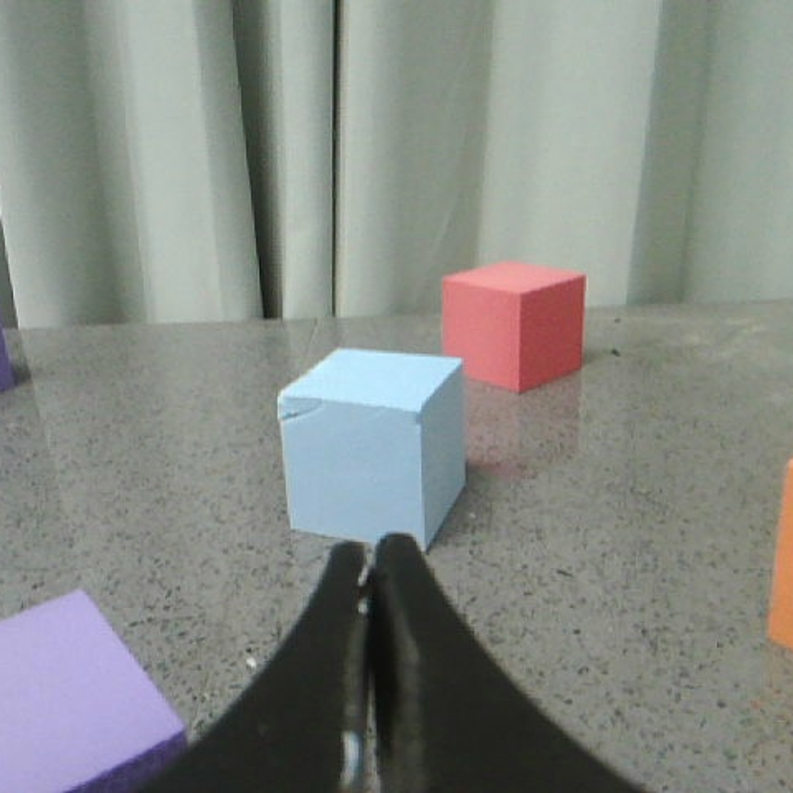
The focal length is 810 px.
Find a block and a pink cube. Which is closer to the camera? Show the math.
Block: at (370, 420), depth ≈ 31.0 cm
Pink cube: at (511, 313), depth ≈ 46.0 cm
Compare the depths: 31.0 < 46.0
Answer: block
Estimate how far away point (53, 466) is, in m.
0.405
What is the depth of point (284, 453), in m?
0.329
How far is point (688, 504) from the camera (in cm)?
34.3
